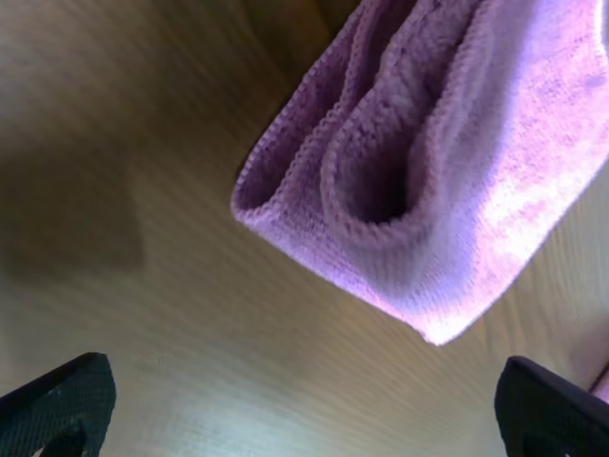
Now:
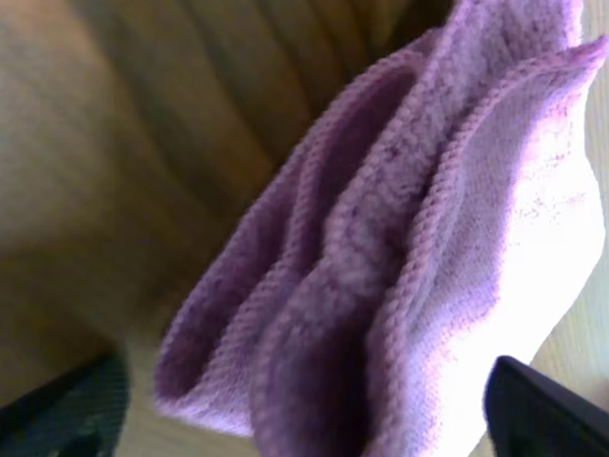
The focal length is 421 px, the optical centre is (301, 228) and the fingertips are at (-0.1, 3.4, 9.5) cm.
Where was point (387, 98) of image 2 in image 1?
out of view
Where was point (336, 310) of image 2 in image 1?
[386, 127]
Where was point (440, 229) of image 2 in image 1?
[470, 75]
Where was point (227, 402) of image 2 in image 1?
[294, 215]
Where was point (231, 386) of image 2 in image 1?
[297, 202]
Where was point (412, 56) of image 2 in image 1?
out of view
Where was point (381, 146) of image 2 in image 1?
out of view
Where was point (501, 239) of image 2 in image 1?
[520, 113]
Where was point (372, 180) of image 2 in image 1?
[417, 25]
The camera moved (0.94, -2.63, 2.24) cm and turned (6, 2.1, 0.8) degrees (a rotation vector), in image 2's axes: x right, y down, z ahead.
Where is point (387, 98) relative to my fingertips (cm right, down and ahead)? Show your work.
Same point in image 1: out of view, so can't triangulate
Estimated depth ≈ 9.2 cm
Right of the camera = (x - centre x) * depth / focal length = (387 - 301) * 9.2 / 421 = 1.9 cm
Down from the camera = (y - centre y) * depth / focal length = (98 - 228) * 9.2 / 421 = -2.8 cm
Offset = (right, down, depth) - fingertips = (1.9, -2.8, 9.2) - (-0.1, 3.4, 9.5) = (2.0, -6.2, -0.3) cm
Would the fingertips close on that exact spot? no
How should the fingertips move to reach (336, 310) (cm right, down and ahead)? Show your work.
Same point in image 1: (386, 127)
Lens distortion: small
Corrected for the turn = (386, 127) rotated by (-6, -2.1, -0.8) degrees = (367, 172)
Disparity in y = 172 - 310 = -138 px
Pixels from centre = 172 - 228 = -56 px
Depth = (focal length * move down - pixels from centre * move ahead) / disparity = (421 * (-2.63) - (-56) * 2.24) / (-138) = (-1107.23 - (-125.44)) / (-138) = -981.79 / (-138) = 7.1 cm
Right of the camera = (x - centre x) * depth / focal length = (336 - 301) * 7.1 / 421 = 0.6 cm
Down from the camera = (y - centre y) * depth / focal length = (310 - 228) * 7.1 / 421 = 1.4 cm
Offset = (right, down, depth) - fingertips = (0.6, 1.4, 7.1) - (-0.1, 3.4, 9.5) = (0.7, -2.0, -2.4) cm
Would the fingertips close on that exact spot? no
